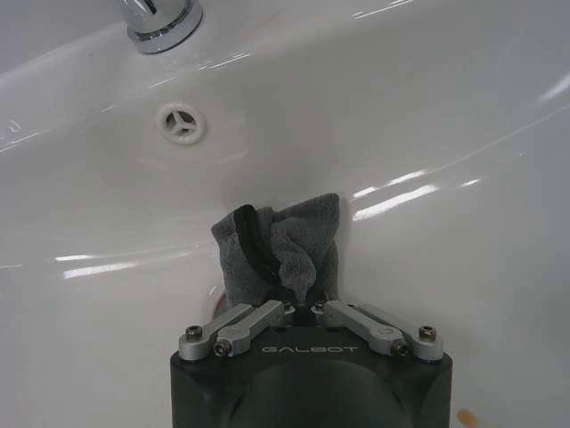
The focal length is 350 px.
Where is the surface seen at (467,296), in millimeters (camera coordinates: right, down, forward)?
(110, 47, 203)

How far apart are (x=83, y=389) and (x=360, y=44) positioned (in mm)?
296

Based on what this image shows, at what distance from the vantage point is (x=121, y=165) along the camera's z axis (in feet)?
0.76

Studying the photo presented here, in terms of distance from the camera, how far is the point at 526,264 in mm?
199

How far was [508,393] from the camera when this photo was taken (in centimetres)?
18.0

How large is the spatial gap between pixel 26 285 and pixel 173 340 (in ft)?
0.45

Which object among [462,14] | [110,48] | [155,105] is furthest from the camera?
[110,48]

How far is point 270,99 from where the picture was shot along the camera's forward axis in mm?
197

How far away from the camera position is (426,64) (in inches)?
7.35

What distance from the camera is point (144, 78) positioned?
0.682ft

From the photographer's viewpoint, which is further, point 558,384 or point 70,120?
point 70,120

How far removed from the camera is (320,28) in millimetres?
178

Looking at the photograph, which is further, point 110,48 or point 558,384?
point 110,48

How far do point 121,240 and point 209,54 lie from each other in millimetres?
157

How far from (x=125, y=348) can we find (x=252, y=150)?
17.6 centimetres

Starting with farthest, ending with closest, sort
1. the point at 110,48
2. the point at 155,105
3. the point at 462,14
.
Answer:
the point at 110,48 → the point at 155,105 → the point at 462,14

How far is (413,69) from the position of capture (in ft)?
0.62

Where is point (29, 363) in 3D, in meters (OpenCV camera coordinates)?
(-0.200, 0.116, 0.274)

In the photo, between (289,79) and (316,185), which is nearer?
(289,79)

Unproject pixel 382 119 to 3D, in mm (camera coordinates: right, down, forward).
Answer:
(61, -58, 207)

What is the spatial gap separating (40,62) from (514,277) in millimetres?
362

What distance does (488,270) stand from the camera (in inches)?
8.01

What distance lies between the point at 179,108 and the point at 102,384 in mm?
206
